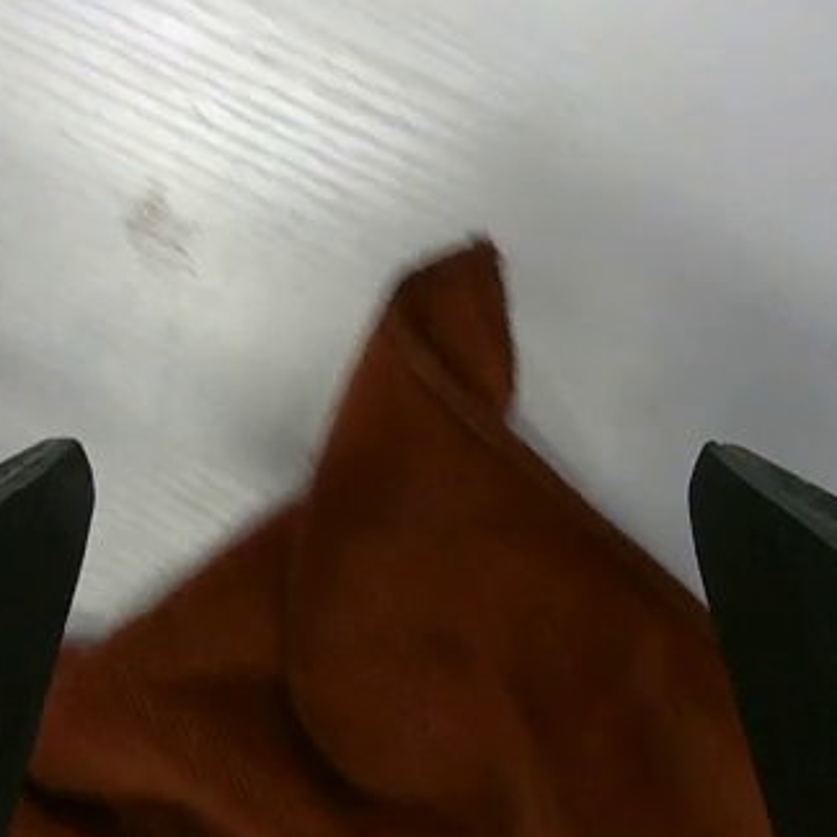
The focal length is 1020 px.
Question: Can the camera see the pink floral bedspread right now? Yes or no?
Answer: no

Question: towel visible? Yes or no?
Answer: yes

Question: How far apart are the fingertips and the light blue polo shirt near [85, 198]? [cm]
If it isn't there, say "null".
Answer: null

